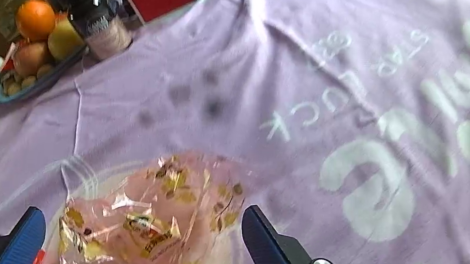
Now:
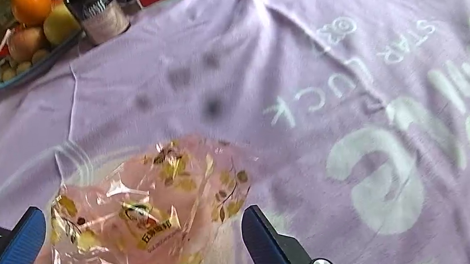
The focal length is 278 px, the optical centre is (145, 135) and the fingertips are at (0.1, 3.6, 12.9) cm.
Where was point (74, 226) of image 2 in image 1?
[81, 236]
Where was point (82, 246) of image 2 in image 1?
[89, 255]
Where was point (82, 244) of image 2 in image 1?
[89, 254]
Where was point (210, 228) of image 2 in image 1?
[208, 237]
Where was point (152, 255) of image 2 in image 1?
[155, 263]
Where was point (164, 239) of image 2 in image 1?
[165, 248]
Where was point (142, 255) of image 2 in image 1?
out of view
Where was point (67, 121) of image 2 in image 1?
[72, 136]
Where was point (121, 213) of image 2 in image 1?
[125, 224]
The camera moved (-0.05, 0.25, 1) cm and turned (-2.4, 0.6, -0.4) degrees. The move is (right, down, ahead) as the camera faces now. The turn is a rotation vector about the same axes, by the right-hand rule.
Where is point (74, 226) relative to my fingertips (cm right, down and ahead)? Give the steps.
In image 1: (81, 236)
Lens distortion: small
Without the rotation = (81, 236) rotated by (2.4, -0.6, 0.4) degrees = (78, 223)
Parallax in x = 78 − 74 = 4 px, too small to triangulate
Depth ≈ 13.8 cm
Right of the camera ≈ -3.7 cm
Down from the camera ≈ 4.8 cm
From the fingertips = (right, down, depth) − fingertips = (-3.7, 4.8, 13.8) − (0.1, 3.6, 12.9) = (-3.8, 1.2, 0.9) cm
Is that point where the fingertips would close? maybe
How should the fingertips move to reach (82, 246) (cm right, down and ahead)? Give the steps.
In image 1: (89, 255)
Lens distortion: too large to triangulate
Depth ≈ 13.3 cm
Right of the camera ≈ -3.2 cm
Down from the camera ≈ 5.7 cm
From the fingertips = (right, down, depth) − fingertips = (-3.2, 5.7, 13.3) − (0.1, 3.6, 12.9) = (-3.3, 2.1, 0.4) cm
Is that point where the fingertips would close? no
